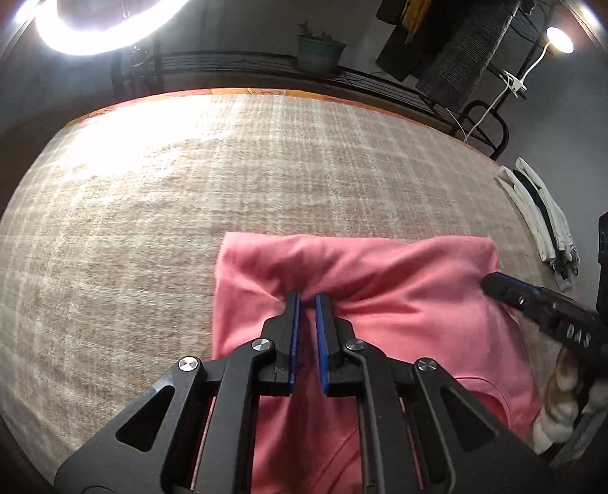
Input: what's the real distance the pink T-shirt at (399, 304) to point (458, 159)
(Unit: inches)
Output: About 12.1 in, straight-line.
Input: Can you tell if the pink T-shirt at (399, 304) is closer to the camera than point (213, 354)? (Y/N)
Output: N
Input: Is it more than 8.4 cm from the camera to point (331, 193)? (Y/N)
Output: Y
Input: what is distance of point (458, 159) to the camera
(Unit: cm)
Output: The depth is 30.4 cm.
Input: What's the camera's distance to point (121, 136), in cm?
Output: I'd estimate 18.8 cm.
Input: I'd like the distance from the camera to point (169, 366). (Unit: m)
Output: Roughly 0.102 m from the viewpoint.
